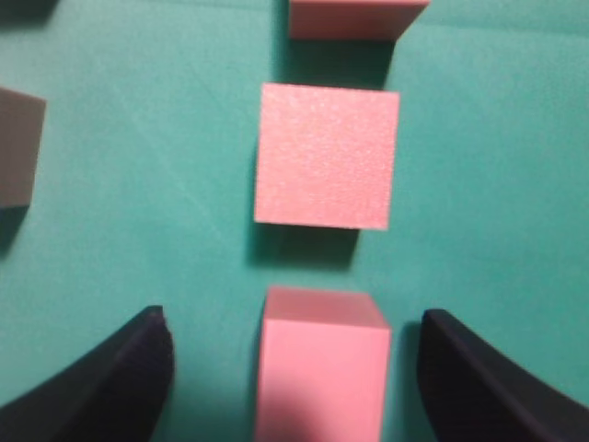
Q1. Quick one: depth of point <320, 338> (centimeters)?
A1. 10.6 cm.

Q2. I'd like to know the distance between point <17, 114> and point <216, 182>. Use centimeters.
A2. 5.2 cm.

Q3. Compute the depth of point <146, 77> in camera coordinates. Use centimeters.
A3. 12.4 cm.

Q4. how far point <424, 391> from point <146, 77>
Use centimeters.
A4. 11.0 cm.

